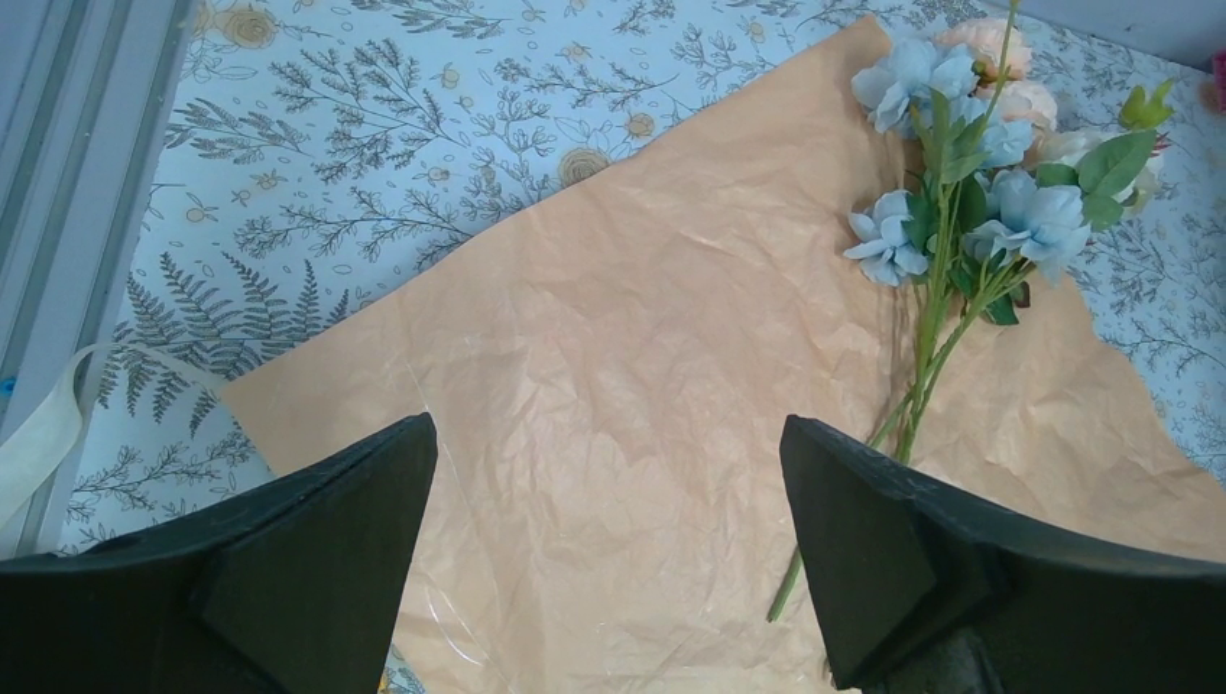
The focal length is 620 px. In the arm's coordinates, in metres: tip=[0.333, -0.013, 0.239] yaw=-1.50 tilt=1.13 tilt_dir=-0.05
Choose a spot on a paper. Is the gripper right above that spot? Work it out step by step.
Paper: pixel (652, 317)
Spot straight below the gripper: (513, 472)
Offset right in the image ~ 0.084 m
Offset up in the image ~ 0.098 m
Image right, in the arm's axes = (cos(yaw), sin(yaw)) = (cos(-1.50), sin(-1.50)) = (0.071, -0.997)
Image up, in the arm's axes = (-sin(yaw), cos(yaw)) = (0.997, 0.071)
Move = offset right * image right + offset up * image up = 0.084 * (0.071, -0.997) + 0.098 * (0.997, 0.071) = (0.104, -0.077) m
Goal = tip + move = (0.333, -0.013) + (0.104, -0.077) = (0.437, -0.090) m
Distance to move = sqrt(0.104**2 + (-0.077)**2) = 0.129 m
Lined up (within 0.02 m)? 0.129 >= 0.02, so no
